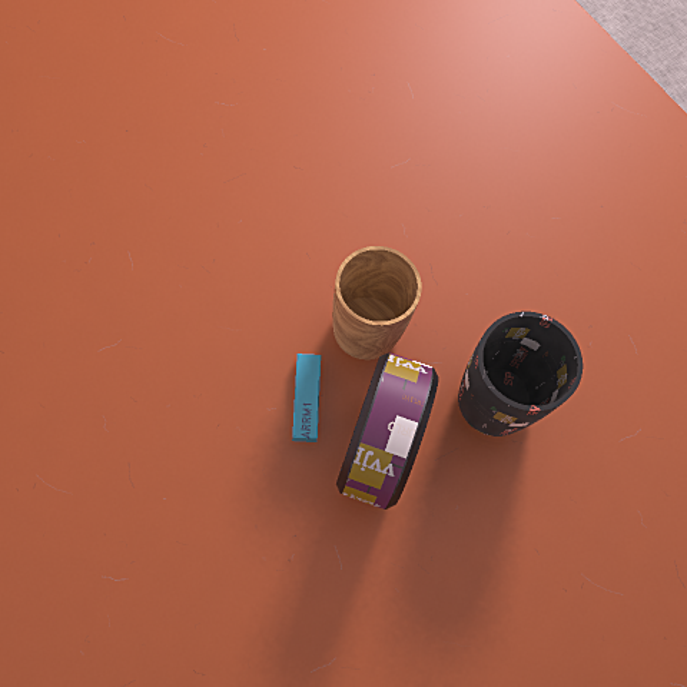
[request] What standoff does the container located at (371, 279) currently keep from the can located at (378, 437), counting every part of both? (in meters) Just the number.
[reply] 0.010
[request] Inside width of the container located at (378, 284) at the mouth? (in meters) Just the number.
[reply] 0.045
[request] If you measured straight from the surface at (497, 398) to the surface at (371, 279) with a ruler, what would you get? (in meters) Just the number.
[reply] 0.119
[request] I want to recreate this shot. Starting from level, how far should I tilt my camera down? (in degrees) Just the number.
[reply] 70
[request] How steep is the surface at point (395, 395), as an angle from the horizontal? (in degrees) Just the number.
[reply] 11
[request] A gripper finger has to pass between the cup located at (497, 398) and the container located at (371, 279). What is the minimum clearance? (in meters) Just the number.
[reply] 0.040
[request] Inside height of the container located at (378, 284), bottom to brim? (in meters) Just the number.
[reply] 0.067
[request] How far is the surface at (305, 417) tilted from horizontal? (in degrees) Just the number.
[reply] 0
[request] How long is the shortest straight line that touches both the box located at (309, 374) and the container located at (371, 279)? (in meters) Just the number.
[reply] 0.014
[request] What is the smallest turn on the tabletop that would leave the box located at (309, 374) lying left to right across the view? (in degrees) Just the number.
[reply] 88
